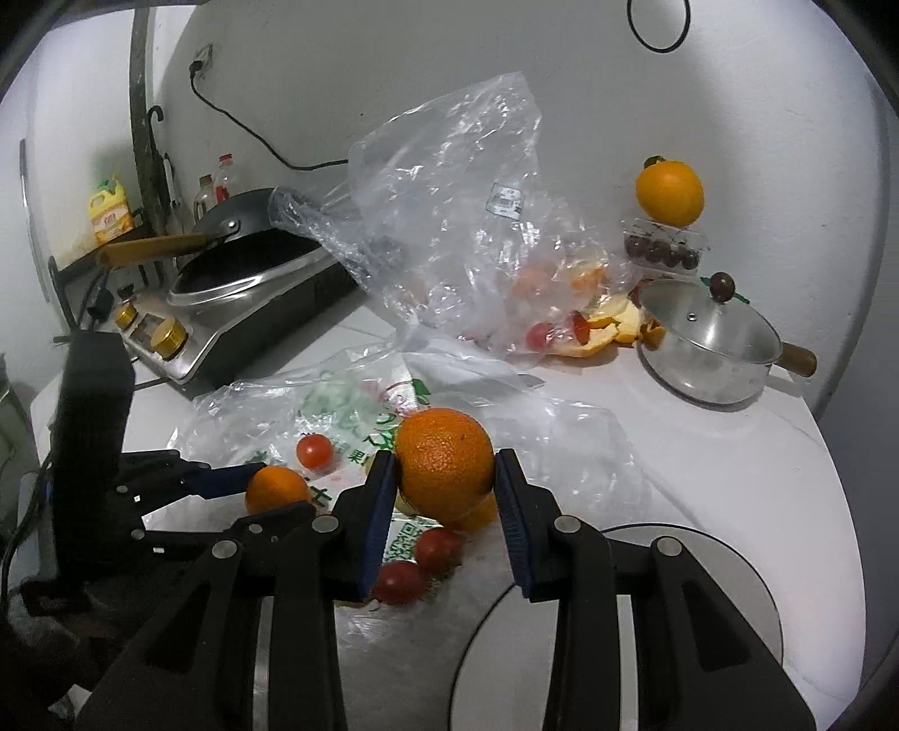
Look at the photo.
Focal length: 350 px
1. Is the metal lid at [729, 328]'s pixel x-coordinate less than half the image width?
no
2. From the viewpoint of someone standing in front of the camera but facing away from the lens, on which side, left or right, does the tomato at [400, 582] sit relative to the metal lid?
left
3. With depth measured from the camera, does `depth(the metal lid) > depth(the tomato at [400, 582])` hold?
yes
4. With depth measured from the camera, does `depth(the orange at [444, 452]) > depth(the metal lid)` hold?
no
